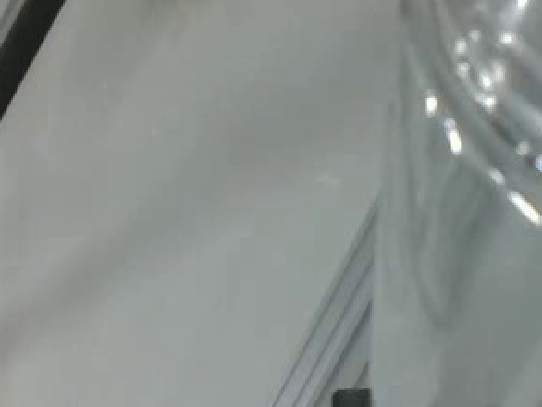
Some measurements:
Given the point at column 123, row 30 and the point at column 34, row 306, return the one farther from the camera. the point at column 123, row 30
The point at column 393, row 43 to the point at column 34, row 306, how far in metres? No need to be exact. 0.7 meters
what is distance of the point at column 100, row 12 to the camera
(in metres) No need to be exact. 2.1 meters
